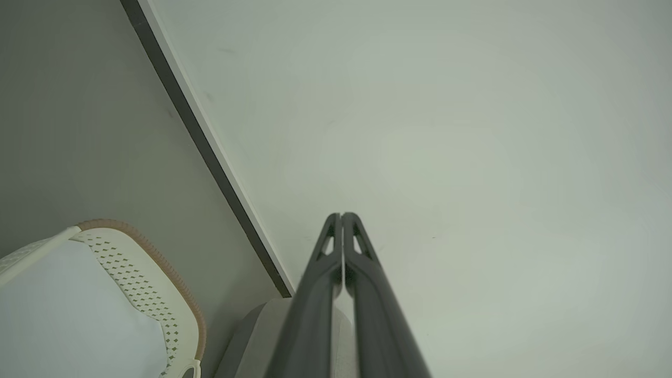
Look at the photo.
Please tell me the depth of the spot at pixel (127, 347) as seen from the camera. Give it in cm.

about 39.6 centimeters

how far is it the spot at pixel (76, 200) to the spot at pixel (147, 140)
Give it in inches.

about 7.8 inches

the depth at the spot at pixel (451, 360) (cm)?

about 117.1 centimeters

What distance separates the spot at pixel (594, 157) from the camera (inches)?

about 23.9 inches

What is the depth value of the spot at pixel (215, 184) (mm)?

about 756 millimeters

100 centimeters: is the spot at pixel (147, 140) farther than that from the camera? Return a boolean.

false

